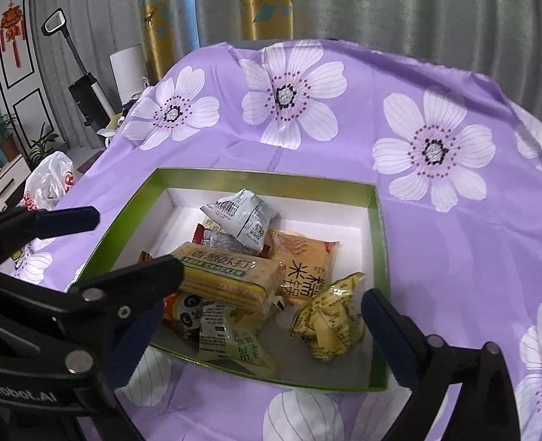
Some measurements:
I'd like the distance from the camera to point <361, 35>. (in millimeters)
Its depth is about 580 millimeters.
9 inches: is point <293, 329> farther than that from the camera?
Nope
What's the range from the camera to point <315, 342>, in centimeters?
The depth is 16.2 centimeters.
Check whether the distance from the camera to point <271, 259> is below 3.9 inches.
Nope
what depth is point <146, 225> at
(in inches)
Somewhere near 10.6 inches.
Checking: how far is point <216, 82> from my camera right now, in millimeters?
Point <216, 82> sits about 454 millimeters away.
